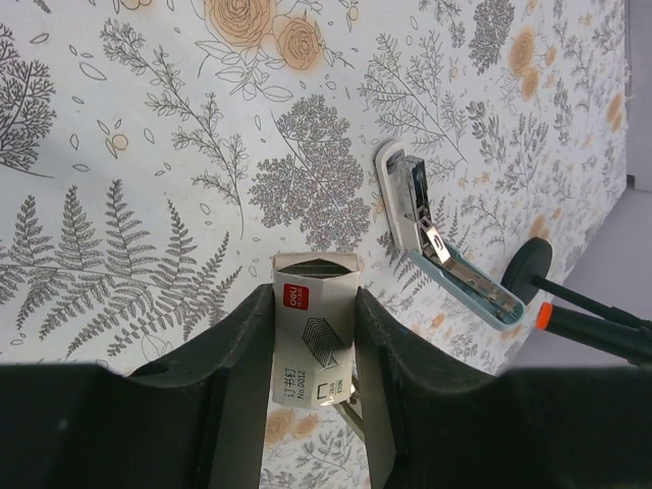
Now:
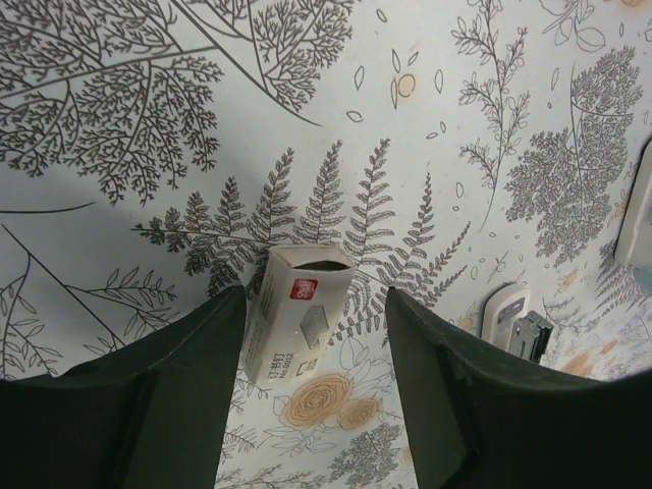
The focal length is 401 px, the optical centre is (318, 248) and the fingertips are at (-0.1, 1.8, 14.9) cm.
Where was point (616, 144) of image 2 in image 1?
[345, 160]
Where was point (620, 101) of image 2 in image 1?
[331, 130]
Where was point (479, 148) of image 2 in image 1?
[209, 177]
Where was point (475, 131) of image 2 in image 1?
[200, 166]
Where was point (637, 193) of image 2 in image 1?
[384, 193]
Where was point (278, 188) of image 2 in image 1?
[29, 225]
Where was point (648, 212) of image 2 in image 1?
[398, 207]
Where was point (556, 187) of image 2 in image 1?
[303, 197]
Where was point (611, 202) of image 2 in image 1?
[367, 203]
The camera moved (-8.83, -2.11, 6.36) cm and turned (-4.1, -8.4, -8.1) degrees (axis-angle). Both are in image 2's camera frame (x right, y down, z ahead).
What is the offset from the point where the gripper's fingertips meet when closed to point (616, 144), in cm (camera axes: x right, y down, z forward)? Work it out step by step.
In image 1: (345, 160)
Lens distortion: small
Without the rotation = (345, 160) rotated by (4.1, 8.4, 8.1) degrees = (421, 136)
Disparity in x = 421 - 616 = -195 px
Pixels from centre = 421 - 318 = 103 px
Depth = (focal length × move right - pixels from centre × move ahead) / disparity = (401 × (-8.83) - 103 × 6.36) / (-195) = (-3540.83 - 655.08) / (-195) = -4195.91 / (-195) = 21.5 cm
Right of the camera ≈ 16.3 cm
Down from the camera ≈ -5.7 cm
From the fingertips = (right, down, depth) - fingertips = (16.3, -5.7, 21.5) - (-0.1, 1.8, 14.9) = (16.4, -7.5, 6.6) cm
Is that point where the fingertips would close? no
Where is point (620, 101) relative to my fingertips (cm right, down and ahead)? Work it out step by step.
In image 1: (331, 130)
Lens distortion: small
Without the rotation = (331, 130) rotated by (4.1, 8.4, 8.1) degrees = (411, 103)
Disparity in x = 411 - 620 = -209 px
Pixels from centre = 411 - 318 = 93 px
Depth = (focal length × move right - pixels from centre × move ahead) / disparity = (401 × (-8.83) - 93 × 6.36) / (-209) = (-3540.83 - 591.48) / (-209) = -4132.31 / (-209) = 19.8 cm
Right of the camera ≈ 15.2 cm
Down from the camera ≈ -7.4 cm
From the fingertips = (right, down, depth) - fingertips = (15.2, -7.4, 19.8) - (-0.1, 1.8, 14.9) = (15.3, -9.2, 4.9) cm
Is that point where the fingertips would close? no
